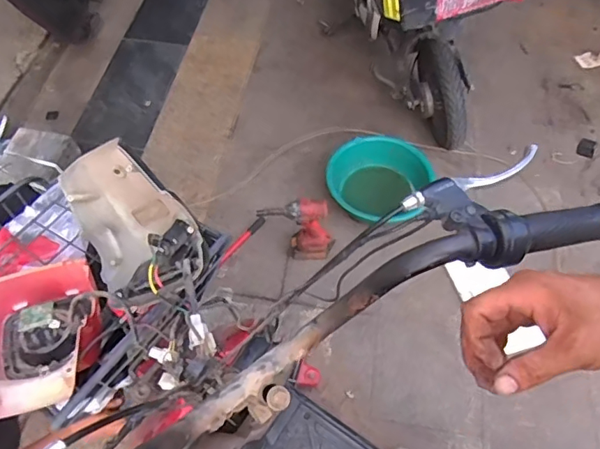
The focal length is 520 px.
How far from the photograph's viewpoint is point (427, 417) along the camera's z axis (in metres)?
1.452

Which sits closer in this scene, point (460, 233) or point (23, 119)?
point (460, 233)

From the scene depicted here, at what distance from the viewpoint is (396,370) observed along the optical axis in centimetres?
147.8

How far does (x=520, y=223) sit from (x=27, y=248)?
2.062ft

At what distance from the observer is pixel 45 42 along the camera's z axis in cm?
202.7

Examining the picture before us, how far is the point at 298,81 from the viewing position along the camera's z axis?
81.83 inches

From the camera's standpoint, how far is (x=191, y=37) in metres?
2.281

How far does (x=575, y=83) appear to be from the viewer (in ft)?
7.121

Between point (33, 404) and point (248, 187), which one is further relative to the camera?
point (248, 187)

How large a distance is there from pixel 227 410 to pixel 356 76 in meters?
1.693

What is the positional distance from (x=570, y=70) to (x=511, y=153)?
1.980 feet

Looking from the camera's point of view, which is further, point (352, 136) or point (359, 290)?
point (352, 136)

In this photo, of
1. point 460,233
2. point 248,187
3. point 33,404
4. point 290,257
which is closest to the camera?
point 460,233

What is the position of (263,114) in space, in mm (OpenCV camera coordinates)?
(-139, -418, 1988)

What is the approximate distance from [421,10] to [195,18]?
4.750 feet

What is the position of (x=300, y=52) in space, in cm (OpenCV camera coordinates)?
(0.1, -70.1, 212.9)

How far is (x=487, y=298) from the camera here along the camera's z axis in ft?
1.277

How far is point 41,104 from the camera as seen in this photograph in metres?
1.959

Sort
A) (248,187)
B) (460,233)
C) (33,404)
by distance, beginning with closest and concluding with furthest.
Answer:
(460,233), (33,404), (248,187)

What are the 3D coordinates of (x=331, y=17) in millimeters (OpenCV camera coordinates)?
(132, -860, 2166)

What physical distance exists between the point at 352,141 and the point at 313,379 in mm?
814

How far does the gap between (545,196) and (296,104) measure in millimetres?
970

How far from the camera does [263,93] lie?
2044 mm
